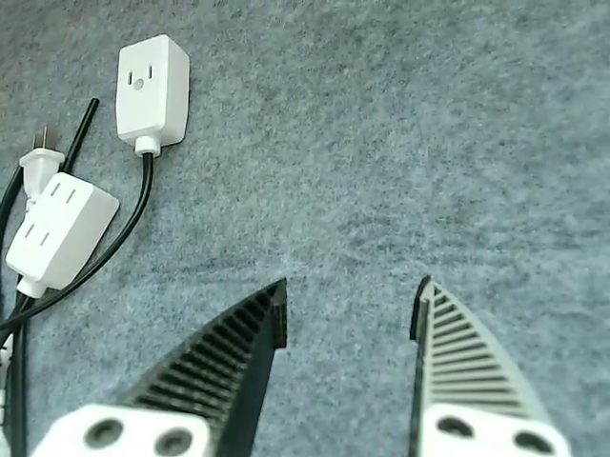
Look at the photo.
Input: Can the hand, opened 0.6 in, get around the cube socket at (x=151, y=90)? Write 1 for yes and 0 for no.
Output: 0
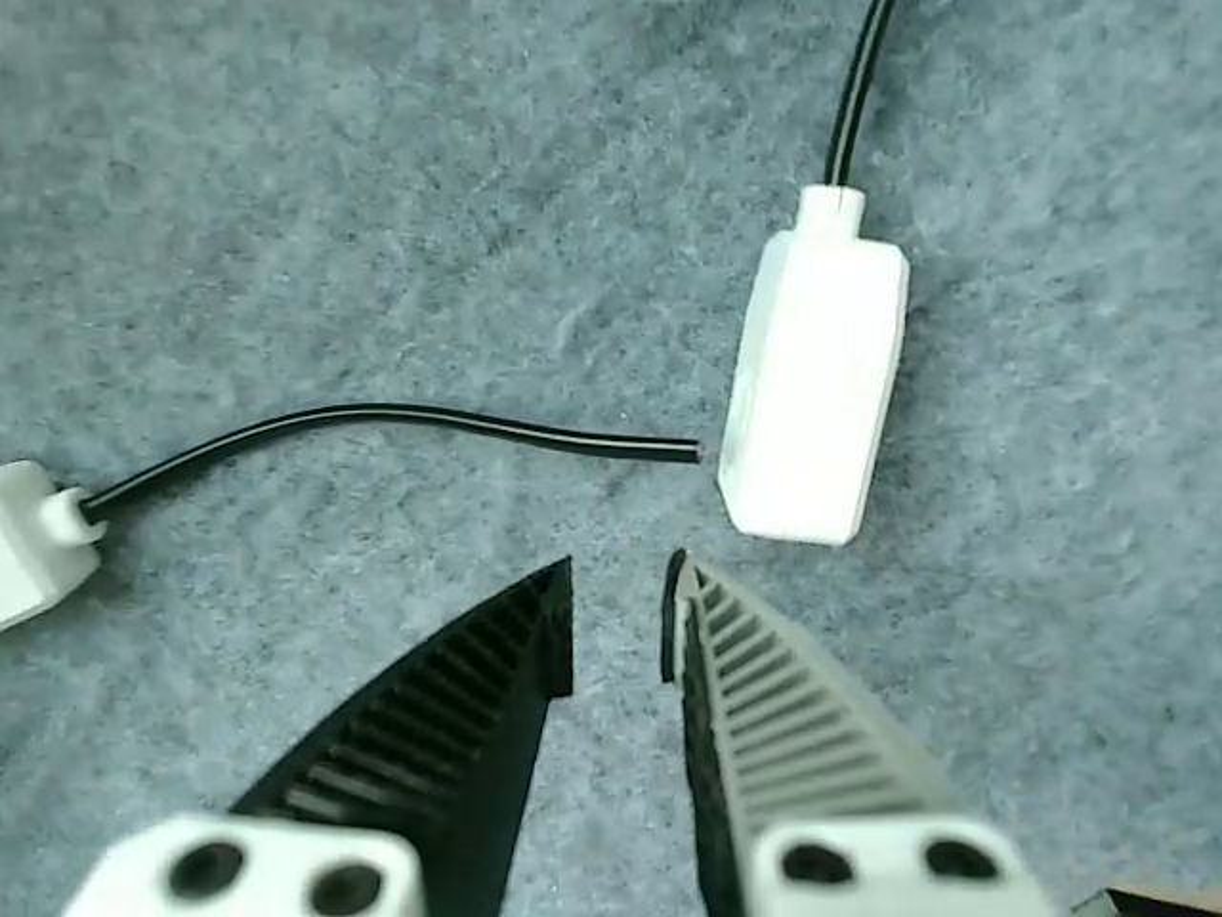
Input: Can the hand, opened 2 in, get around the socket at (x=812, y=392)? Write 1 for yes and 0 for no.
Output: 1
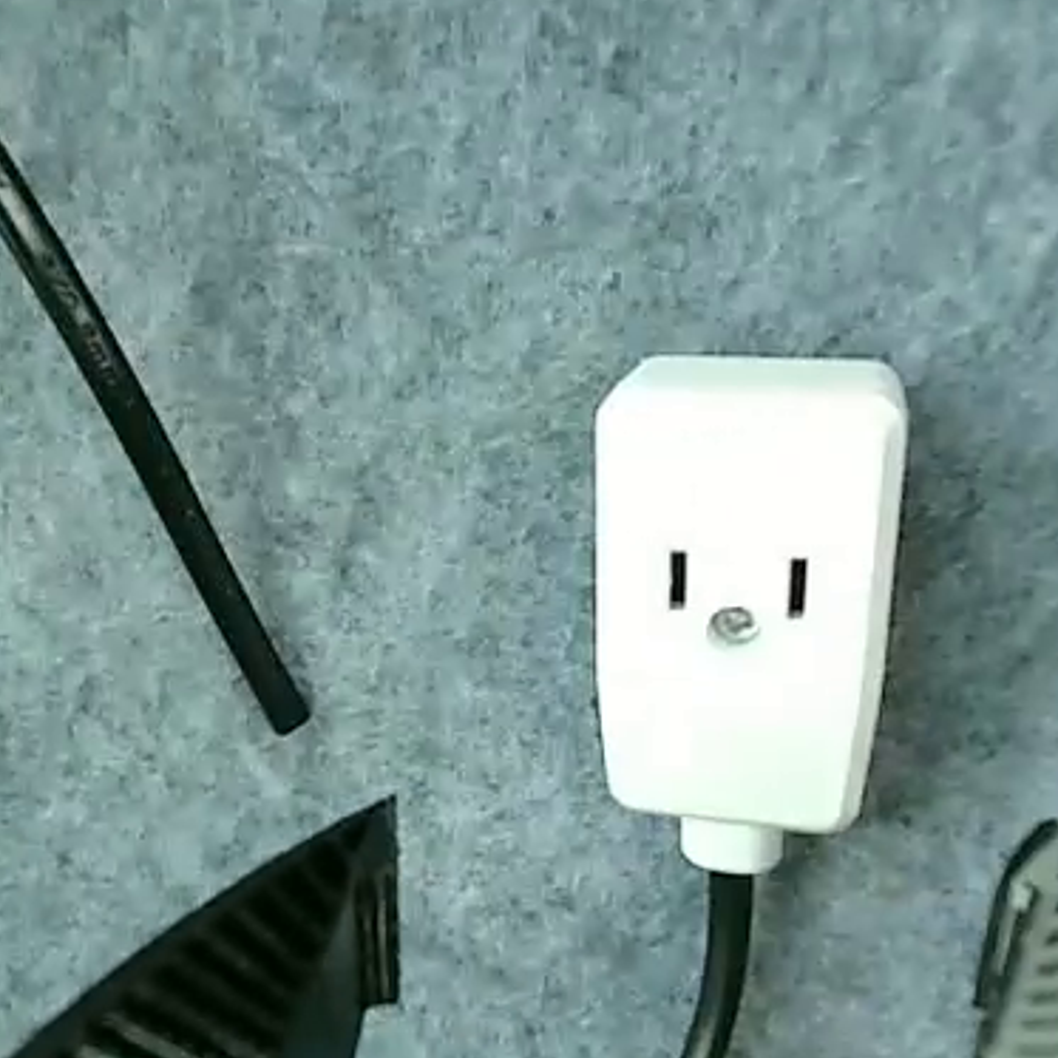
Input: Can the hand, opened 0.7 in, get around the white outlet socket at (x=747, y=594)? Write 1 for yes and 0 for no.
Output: 0
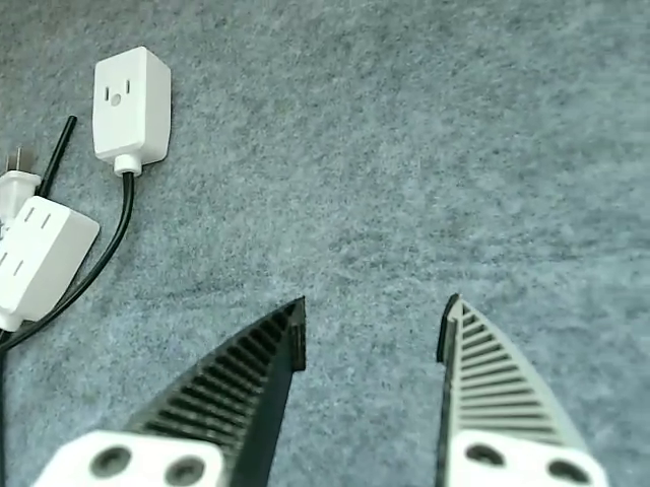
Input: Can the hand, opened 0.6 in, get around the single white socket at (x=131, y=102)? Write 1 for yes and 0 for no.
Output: 0
